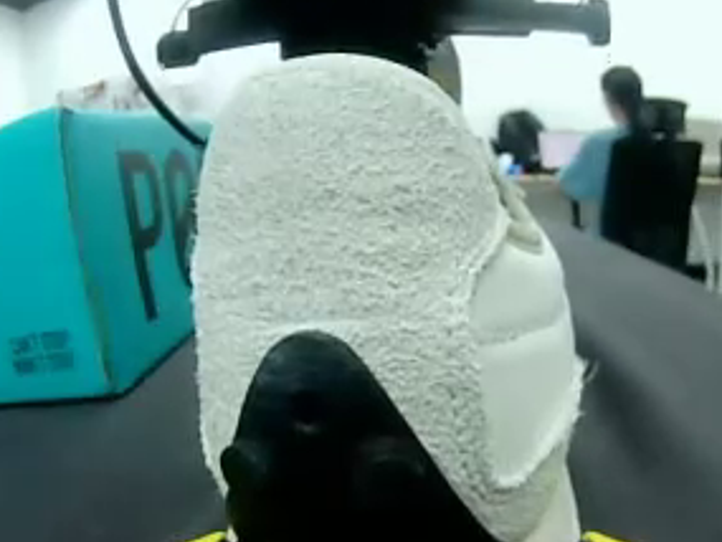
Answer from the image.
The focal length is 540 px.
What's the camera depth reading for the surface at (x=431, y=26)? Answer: Looks like 0.155 meters.
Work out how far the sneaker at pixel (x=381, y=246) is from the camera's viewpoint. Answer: 0.083 meters or so.
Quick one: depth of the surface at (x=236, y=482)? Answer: About 0.078 meters from the camera.
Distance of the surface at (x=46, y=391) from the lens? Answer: The surface at (x=46, y=391) sits about 0.266 meters away.
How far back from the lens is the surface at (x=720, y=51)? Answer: I'd say 2.760 meters.
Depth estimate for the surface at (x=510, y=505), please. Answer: Estimated at 0.078 meters.
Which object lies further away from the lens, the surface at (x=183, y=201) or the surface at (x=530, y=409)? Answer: The farther one is the surface at (x=183, y=201).
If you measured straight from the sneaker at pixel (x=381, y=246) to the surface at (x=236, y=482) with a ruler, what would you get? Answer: My estimate is 0.043 meters.
